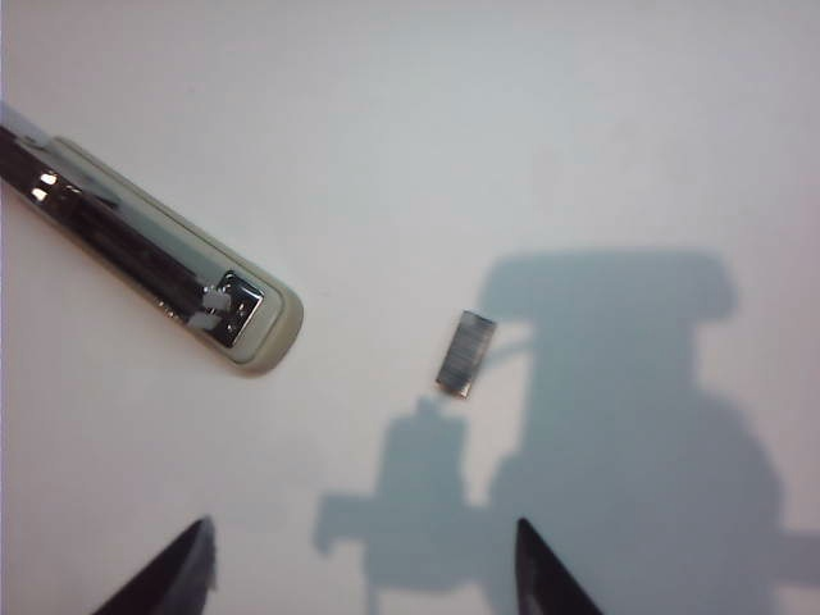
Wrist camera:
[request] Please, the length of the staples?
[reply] 3.2 cm.
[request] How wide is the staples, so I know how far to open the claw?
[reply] 1.4 cm.
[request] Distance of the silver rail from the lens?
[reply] 22.8 cm.
